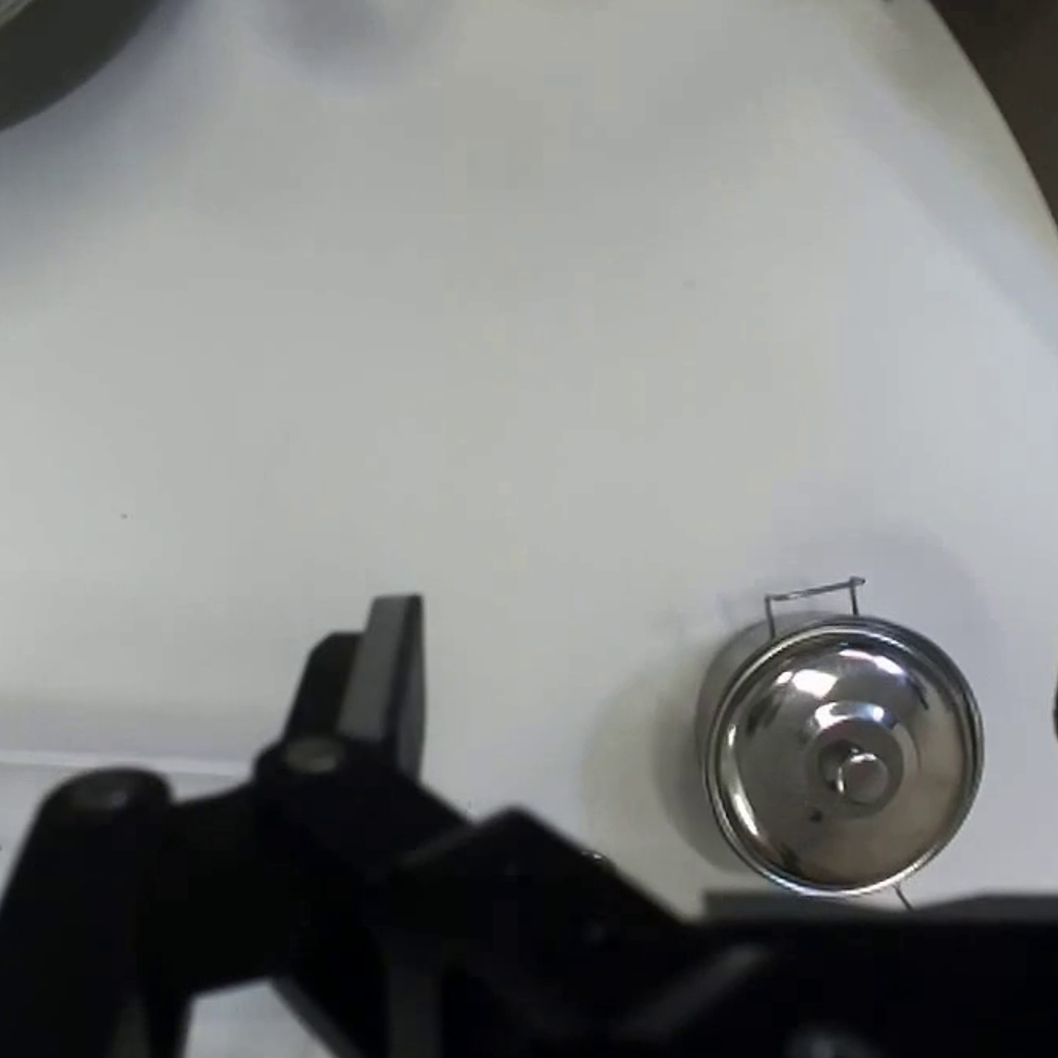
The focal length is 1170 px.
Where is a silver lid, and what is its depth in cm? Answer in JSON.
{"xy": [845, 731], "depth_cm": 39.9}
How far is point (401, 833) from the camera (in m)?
0.104
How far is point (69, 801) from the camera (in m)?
0.106
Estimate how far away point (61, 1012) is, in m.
0.083
